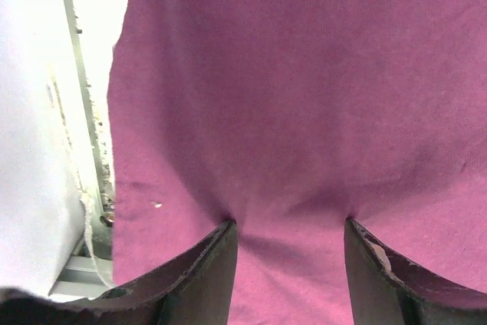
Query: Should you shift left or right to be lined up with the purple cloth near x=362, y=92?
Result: right
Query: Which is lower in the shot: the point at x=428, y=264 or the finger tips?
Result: the point at x=428, y=264
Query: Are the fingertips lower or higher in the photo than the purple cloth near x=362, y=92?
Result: lower
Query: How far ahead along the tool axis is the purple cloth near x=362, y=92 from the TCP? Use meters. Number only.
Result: 0.019
